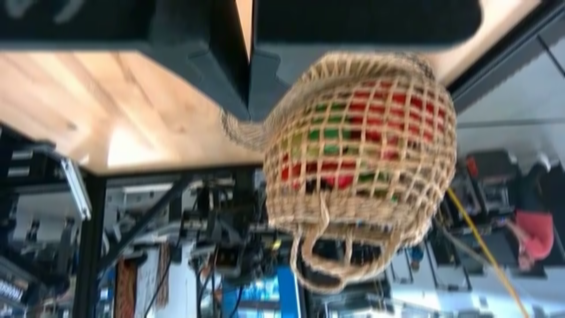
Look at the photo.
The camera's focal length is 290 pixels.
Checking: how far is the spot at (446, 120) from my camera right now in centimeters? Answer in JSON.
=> {"answer_cm": 39.2}
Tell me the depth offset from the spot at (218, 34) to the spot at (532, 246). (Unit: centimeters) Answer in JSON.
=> {"answer_cm": 363.5}
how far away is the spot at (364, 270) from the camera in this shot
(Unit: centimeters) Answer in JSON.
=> {"answer_cm": 25.2}
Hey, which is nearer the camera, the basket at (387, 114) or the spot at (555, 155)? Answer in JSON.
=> {"answer": "basket at (387, 114)"}
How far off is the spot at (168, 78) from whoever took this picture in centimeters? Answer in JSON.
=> {"answer_cm": 37.9}
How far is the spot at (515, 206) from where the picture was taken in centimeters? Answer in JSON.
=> {"answer_cm": 397.7}
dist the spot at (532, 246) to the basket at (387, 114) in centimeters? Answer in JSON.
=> {"answer_cm": 476.3}
